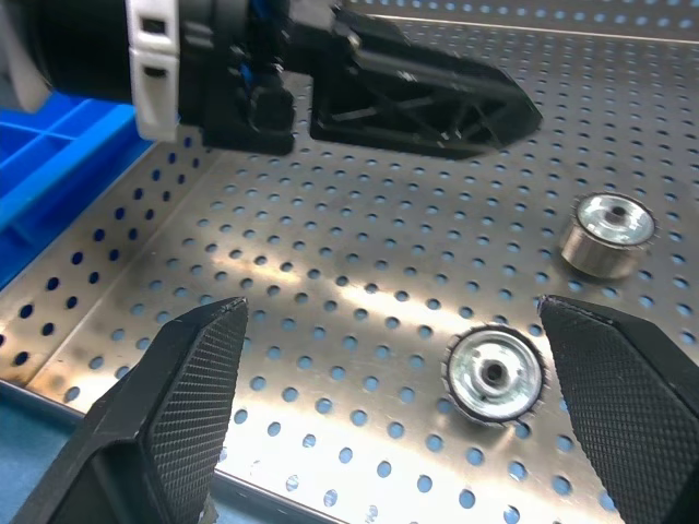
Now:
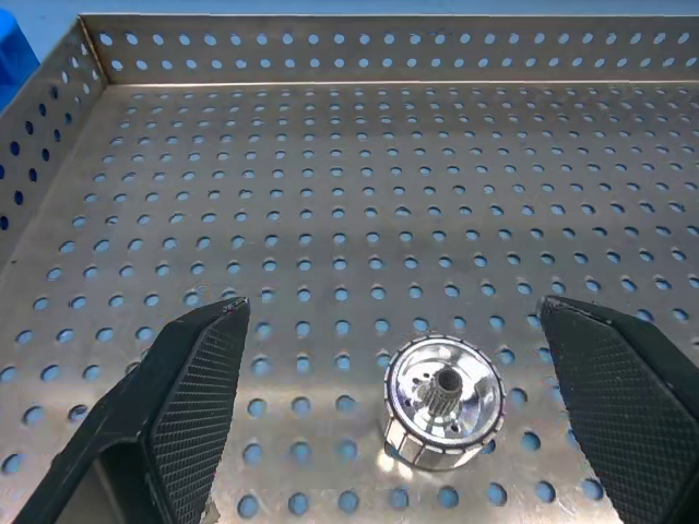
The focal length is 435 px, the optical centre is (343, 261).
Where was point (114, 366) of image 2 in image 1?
[304, 161]
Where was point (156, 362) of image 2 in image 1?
on the gripper
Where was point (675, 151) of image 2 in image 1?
out of view
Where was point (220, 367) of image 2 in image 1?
on the gripper
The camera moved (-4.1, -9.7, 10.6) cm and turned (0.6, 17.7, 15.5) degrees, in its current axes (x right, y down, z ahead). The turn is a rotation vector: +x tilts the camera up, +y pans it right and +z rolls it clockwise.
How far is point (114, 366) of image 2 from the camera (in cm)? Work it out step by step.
Same point in image 1: (304, 161)
Lens distortion: small
Corrected for the turn = (304, 161) rotated by (-0.6, -17.7, -15.5) degrees = (134, 192)
Disparity in y = 192 - 366 = -174 px
Pixels from centre = 192 - 261 = -69 px
Depth = (focal length * move down - pixels from centre * move ahead) / disparity = (435 * (-9.7) - (-69) * 10.6) / (-174) = (-4219.5 - (-731.4)) / (-174) = -3488.1 / (-174) = 20.0 cm
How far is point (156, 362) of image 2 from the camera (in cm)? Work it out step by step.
Same point in image 1: it moves with the camera, so can't triangulate
Depth: about 6.8 cm
